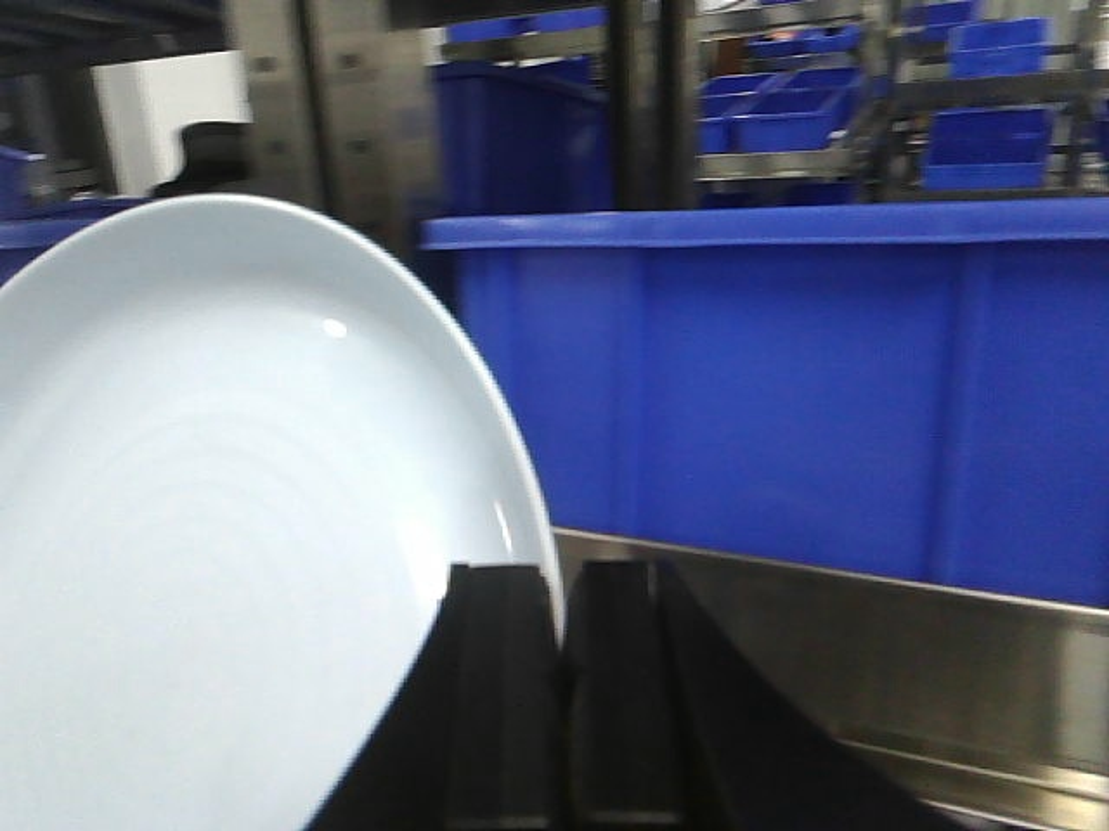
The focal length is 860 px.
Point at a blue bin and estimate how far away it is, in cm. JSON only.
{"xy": [860, 388], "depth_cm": 35.4}
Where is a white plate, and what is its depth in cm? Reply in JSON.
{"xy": [260, 442], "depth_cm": 17.3}
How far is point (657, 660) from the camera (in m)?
0.095
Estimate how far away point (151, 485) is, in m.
0.179
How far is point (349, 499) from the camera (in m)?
0.168
